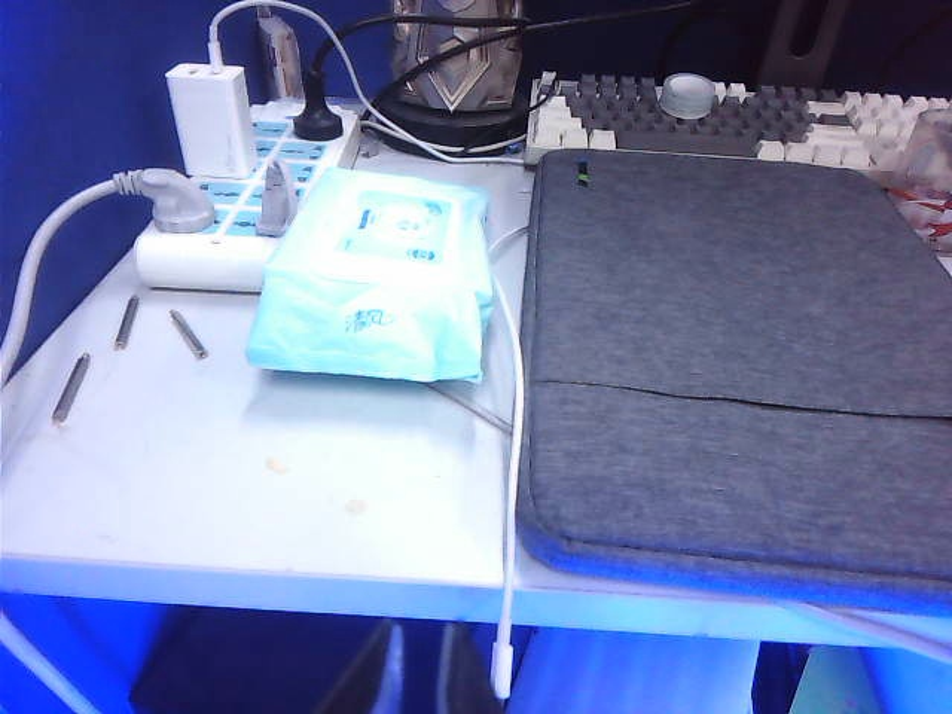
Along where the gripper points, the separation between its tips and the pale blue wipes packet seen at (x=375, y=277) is 26.0 cm.
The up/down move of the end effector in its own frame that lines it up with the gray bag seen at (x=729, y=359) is 9.6 cm down.
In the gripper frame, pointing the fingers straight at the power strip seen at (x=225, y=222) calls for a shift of 16.0 cm left and 5.2 cm down.
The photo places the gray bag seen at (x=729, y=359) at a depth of 36.2 cm.
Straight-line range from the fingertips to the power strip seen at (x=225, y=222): 38.7 cm.
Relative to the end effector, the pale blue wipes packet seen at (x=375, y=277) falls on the left.
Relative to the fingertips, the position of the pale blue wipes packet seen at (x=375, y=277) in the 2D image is higher.
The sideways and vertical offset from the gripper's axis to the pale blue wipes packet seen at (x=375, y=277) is 5.2 cm left and 5.3 cm down.
